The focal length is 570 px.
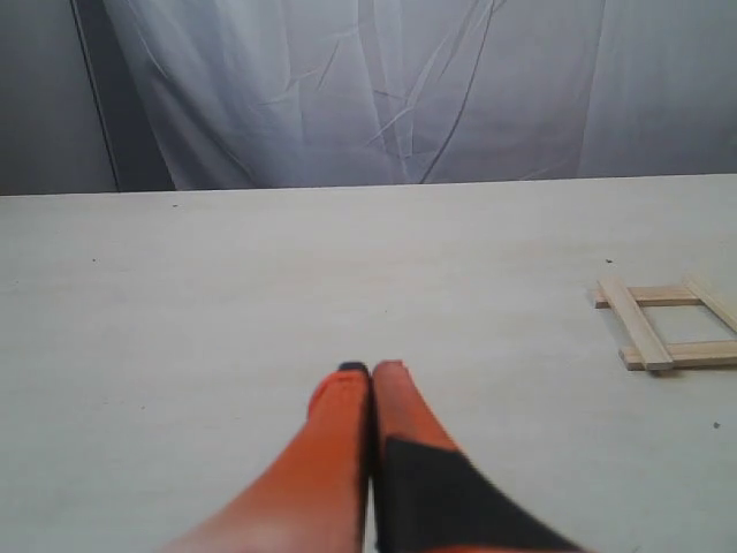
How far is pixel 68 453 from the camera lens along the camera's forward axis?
1.152 feet

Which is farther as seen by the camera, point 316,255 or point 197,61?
point 197,61

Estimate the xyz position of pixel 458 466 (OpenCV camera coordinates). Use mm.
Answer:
(13, 29, 78)

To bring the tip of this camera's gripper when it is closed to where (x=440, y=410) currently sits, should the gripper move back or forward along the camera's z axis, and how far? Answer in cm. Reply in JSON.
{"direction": "forward", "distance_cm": 26.0}

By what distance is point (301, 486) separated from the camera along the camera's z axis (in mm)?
72

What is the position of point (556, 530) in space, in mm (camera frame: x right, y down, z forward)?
(102, 149, 306)

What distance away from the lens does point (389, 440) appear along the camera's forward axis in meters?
0.085

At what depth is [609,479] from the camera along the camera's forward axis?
33.3cm

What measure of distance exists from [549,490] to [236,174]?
0.725 metres

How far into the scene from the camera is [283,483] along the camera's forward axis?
0.239 ft

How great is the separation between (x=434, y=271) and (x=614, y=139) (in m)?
0.462

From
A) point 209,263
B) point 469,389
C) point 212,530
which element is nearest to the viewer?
point 212,530

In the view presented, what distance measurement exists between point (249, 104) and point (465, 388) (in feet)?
1.867

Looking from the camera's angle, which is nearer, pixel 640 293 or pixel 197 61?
pixel 640 293

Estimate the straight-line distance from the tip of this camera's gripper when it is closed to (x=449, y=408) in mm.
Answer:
277

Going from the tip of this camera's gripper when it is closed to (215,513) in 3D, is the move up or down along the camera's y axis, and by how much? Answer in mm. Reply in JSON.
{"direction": "down", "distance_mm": 113}

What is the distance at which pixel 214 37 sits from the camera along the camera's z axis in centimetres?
76.4

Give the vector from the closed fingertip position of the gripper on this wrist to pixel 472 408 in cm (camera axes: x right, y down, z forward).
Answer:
(7.0, 7.4, 26.1)

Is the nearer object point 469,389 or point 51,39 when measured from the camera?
point 469,389

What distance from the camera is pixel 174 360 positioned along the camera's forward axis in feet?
1.396

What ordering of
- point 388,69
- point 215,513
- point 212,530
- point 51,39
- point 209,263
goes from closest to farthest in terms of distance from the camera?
point 212,530 → point 215,513 → point 209,263 → point 388,69 → point 51,39

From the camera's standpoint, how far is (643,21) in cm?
74.9

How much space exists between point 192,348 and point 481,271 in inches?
10.47

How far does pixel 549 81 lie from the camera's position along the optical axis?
786mm

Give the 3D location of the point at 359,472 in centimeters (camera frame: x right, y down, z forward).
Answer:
(-0.1, 3.1, 8.0)

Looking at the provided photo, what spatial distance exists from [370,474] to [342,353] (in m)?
0.331

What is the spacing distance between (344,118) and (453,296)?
39.8cm
